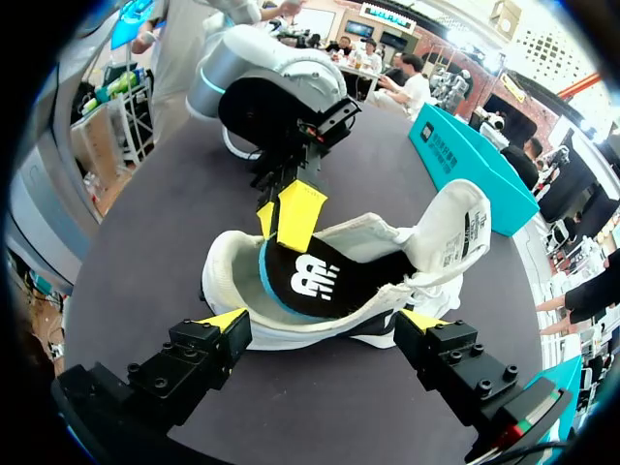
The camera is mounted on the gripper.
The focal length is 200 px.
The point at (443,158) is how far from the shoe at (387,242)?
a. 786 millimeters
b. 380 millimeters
b. 380 millimeters
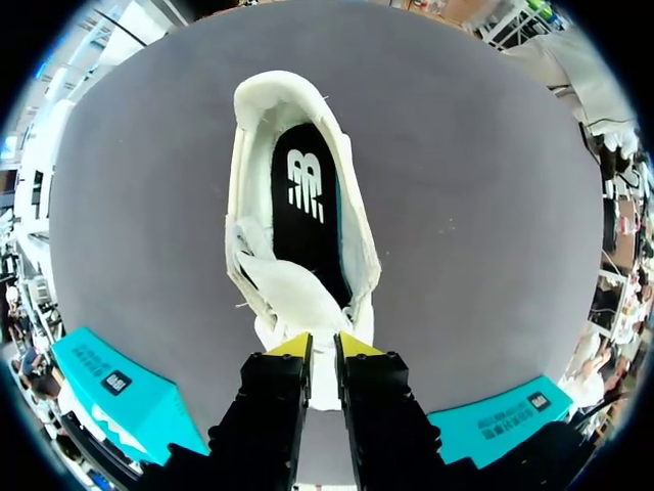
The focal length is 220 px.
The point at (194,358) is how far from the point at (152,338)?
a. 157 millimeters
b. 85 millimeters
b. 85 millimeters
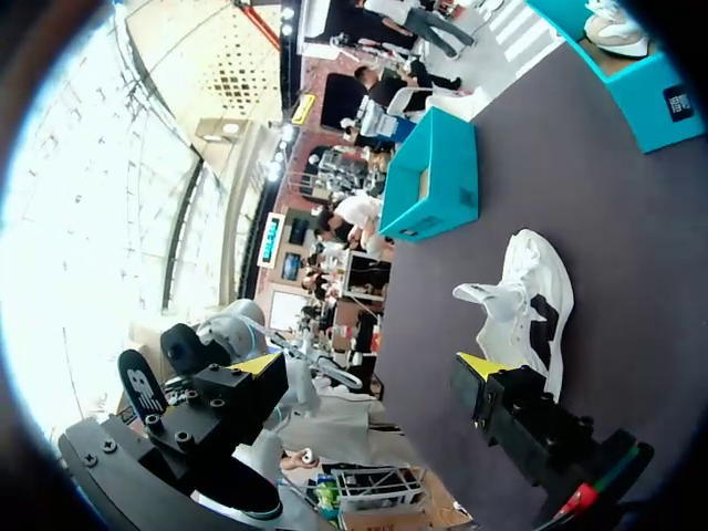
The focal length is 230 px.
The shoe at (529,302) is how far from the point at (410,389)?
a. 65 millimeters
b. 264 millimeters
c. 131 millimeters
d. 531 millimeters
d. 531 millimeters
